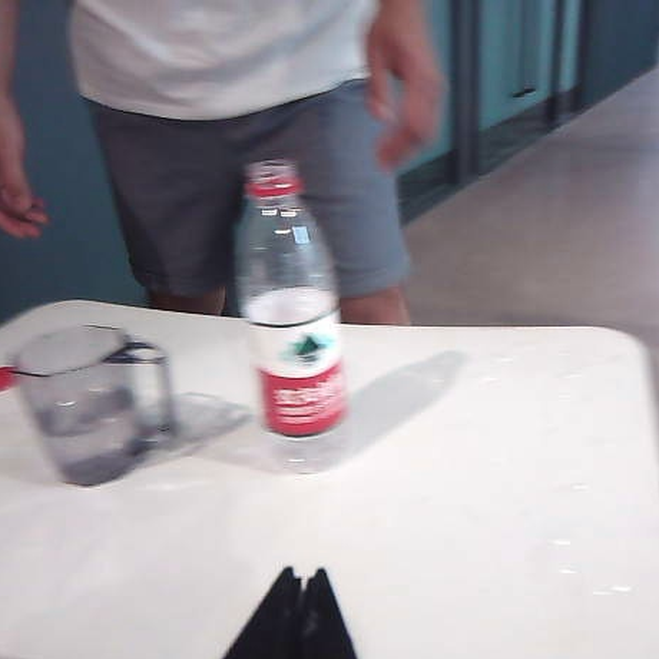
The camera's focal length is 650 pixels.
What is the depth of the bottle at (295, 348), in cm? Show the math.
Actual size ≈ 22.4 cm
Edges: (266, 161), (314, 469)
Apparent size = √((314 − 266)² + (469 − 161)²) = 312 px
Distance from the camera = focal length × actual size ÷ apparent size = 650 × 22.4 ÷ 312 = 46.7 cm
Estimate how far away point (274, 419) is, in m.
0.472
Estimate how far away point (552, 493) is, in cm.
45.5
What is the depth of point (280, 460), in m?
0.500
